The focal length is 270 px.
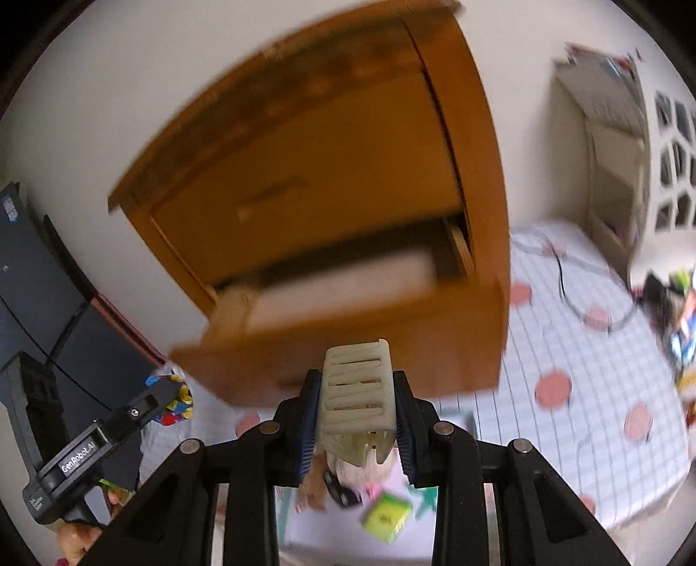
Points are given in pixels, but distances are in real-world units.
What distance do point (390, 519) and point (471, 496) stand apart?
0.36m

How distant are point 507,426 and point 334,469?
265mm

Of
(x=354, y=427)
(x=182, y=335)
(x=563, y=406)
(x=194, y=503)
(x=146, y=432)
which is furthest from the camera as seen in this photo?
(x=182, y=335)

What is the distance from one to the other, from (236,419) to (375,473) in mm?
289

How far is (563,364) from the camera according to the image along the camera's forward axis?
0.34m

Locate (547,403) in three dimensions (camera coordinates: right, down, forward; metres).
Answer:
(0.312, 0.167, 0.310)

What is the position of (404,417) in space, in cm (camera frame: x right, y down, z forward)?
(1.8, 3.9, 7.9)

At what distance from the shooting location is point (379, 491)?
31.4cm

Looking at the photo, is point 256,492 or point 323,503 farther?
point 323,503

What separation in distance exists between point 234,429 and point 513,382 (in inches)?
19.86

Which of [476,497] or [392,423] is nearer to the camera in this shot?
[476,497]

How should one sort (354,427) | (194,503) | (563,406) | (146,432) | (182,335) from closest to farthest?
(194,503), (354,427), (563,406), (146,432), (182,335)

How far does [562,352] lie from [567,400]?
0.303 feet

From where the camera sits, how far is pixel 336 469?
1.093ft

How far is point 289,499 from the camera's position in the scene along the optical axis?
319 millimetres

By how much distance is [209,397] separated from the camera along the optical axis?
0.51 metres

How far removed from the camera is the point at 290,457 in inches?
2.46

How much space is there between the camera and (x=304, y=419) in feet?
0.25

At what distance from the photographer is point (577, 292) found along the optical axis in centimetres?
42.2

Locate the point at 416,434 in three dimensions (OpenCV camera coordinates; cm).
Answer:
(2.0, 4.1, 7.0)

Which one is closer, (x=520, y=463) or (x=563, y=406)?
(x=520, y=463)

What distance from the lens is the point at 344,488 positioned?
324 mm
